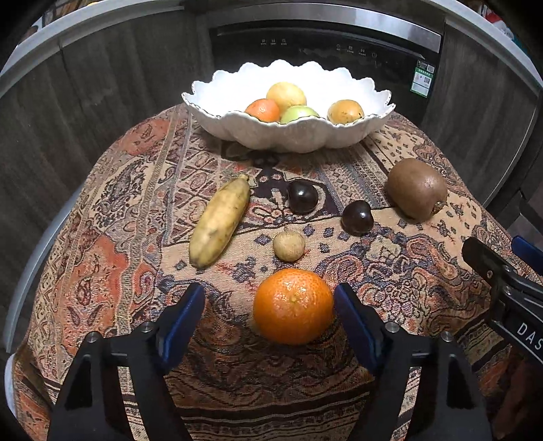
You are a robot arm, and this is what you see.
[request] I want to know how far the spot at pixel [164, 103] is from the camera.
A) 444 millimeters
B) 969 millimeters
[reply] A)
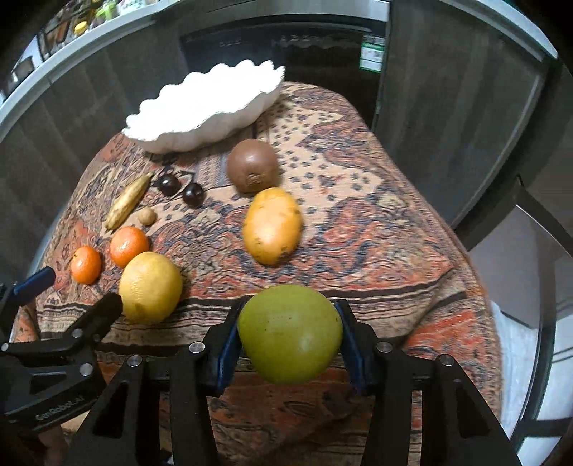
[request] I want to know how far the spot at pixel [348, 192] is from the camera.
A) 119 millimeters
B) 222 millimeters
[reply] B)
